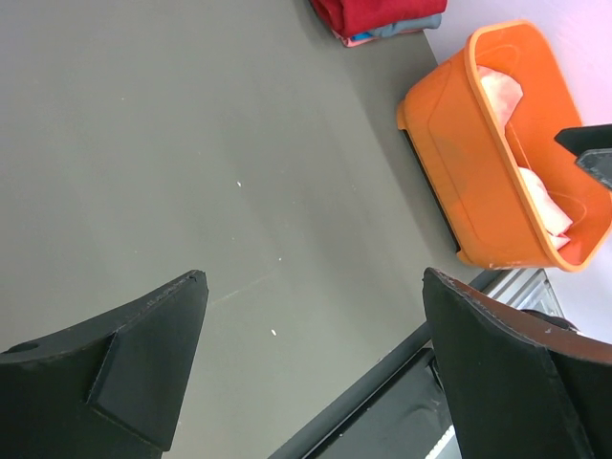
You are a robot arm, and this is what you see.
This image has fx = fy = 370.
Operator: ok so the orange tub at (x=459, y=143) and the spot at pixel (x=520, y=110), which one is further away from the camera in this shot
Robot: spot at pixel (x=520, y=110)
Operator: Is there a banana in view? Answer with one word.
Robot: No
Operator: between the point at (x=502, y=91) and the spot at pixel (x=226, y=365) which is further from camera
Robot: point at (x=502, y=91)
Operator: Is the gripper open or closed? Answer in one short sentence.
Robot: The gripper is open.
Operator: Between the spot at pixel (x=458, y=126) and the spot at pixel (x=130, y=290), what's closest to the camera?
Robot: spot at pixel (x=130, y=290)
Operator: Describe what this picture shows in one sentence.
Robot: A gripper's dark jaws are over a plain grey surface, with folded cloths at the top and an orange tub holding white items at the right.
